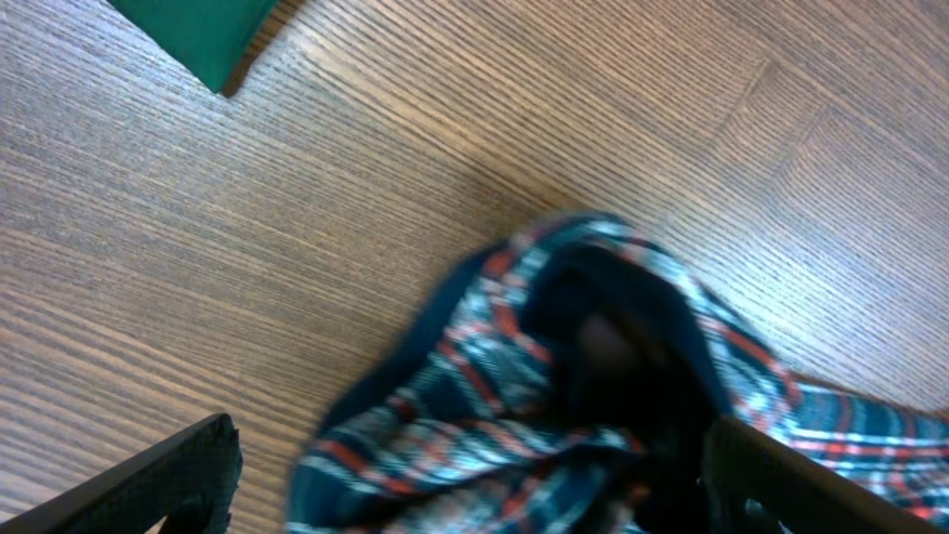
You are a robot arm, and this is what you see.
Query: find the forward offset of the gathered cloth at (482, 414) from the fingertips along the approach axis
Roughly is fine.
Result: Close to 3 in.
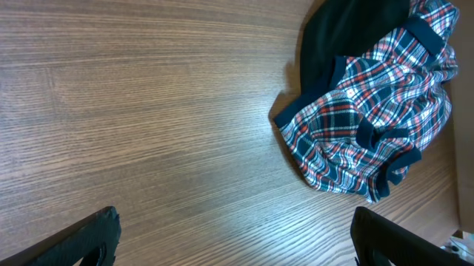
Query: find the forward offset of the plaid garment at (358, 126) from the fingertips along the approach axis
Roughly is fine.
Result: Close to 9 in.
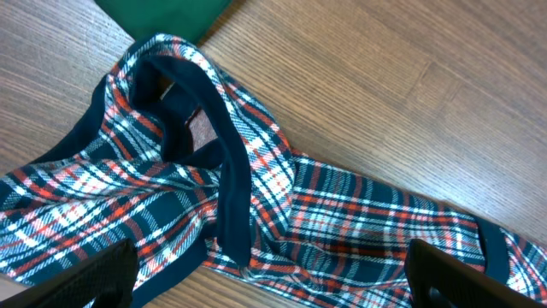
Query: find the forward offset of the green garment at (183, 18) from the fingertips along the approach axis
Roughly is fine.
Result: Close to 5 in.
